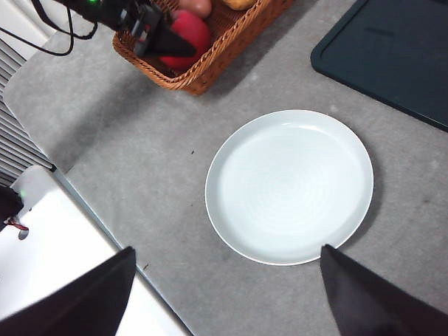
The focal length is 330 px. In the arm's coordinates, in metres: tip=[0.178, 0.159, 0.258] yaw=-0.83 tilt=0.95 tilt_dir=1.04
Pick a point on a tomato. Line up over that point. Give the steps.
Tomato: pixel (186, 33)
Going straight down, the gripper lands at: (321, 324)
Gap right in the picture: about -0.120 m
Gap up in the picture: about 0.352 m
Picture right, in the arm's axes = (cos(yaw), sin(yaw)) = (cos(-0.83), sin(-0.83)) = (0.675, -0.738)
Picture up, in the arm's axes = (-sin(yaw), cos(yaw)) = (0.738, 0.675)
Move = gap right * picture right + gap up * picture up = -0.120 * (0.675, -0.738) + 0.352 * (0.738, 0.675) = (0.179, 0.326) m
New position = tip + move = (0.178, 0.159) + (0.179, 0.326) = (0.357, 0.485) m
Length of the move = sqrt(0.179^2 + 0.326^2) = 0.372 m
Already lined up (within 0.02 m)? 0.372 >= 0.02, so no
